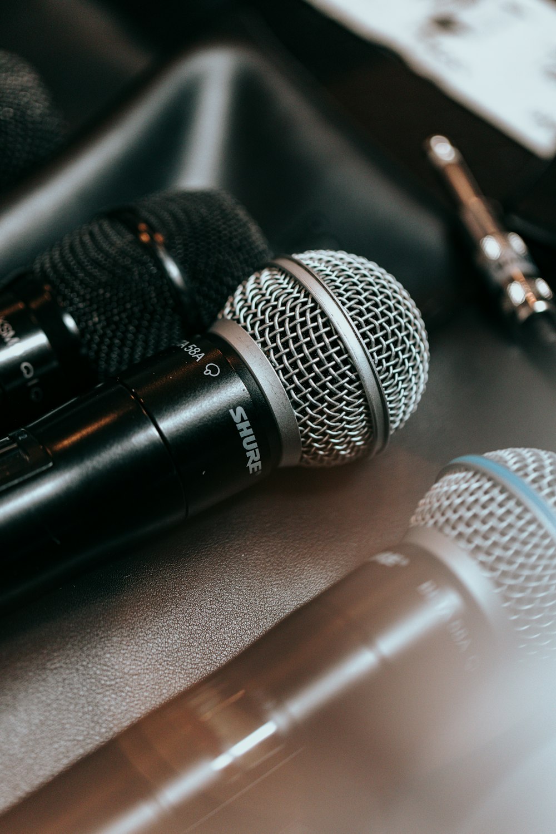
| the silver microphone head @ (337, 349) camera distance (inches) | 11 |
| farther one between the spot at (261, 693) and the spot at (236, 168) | spot at (236, 168) |
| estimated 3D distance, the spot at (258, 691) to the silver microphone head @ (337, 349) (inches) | 3 |
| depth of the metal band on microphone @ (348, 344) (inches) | 11 |
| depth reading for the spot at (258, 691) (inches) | 10 |
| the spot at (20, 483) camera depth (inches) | 11 |
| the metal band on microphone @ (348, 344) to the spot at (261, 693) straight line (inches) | 3 |
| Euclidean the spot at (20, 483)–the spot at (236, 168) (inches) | 6 |
